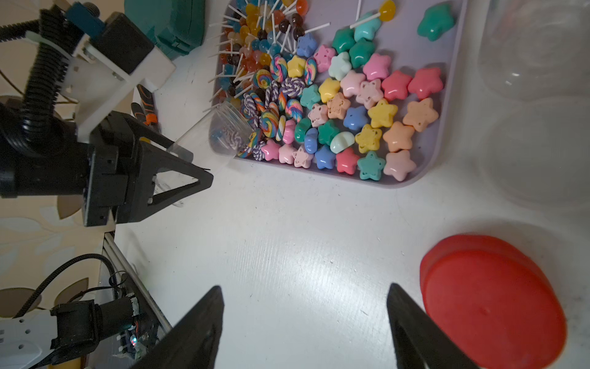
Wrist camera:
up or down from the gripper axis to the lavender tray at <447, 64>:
up
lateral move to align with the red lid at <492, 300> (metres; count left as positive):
-0.111
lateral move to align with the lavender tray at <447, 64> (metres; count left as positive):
-0.113
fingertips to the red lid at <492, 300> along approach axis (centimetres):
1.6
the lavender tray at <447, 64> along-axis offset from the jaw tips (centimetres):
11.9
